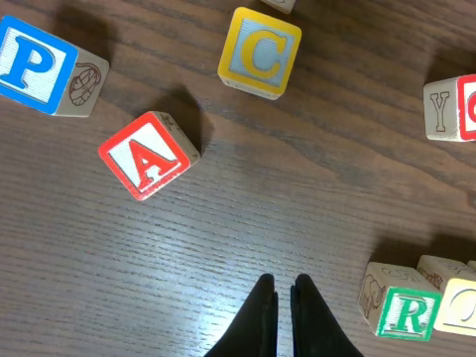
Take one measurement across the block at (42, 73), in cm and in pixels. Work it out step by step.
True size ≈ 3.0 cm
Endpoints: (28, 106), (58, 39)
Apparent size = sqrt((58 - 28)^2 + (106 - 39)^2) = 73 px
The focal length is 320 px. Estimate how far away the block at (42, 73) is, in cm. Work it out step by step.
Distance = focal length * true size / apparent size = 320 * 3.0 / 73 = 13.2 cm
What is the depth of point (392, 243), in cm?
18.8
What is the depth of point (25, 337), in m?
0.18
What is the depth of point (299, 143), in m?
0.17
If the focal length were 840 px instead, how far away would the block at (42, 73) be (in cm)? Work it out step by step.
Distance = focal length * true size / apparent size = 840 * 3.0 / 73 = 34.5 cm
